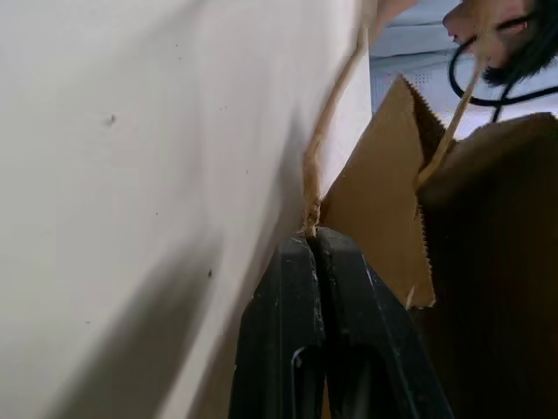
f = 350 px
| depth excess of pixel [193, 286] over pixel [28, 286] | 4cm |
| pixel [411, 335]-pixel [180, 321] closer to camera | pixel [411, 335] |
| estimated 3D distance, pixel [304, 244] to pixel [180, 321] | 4cm |
| camera proximity pixel [263, 204] vs pixel [146, 65] | pixel [146, 65] |
| Euclidean pixel [146, 65]–pixel [263, 204] | 7cm |
| pixel [304, 244] z-depth | 8cm |
| pixel [28, 286] to pixel [193, 286] straight line | 4cm |
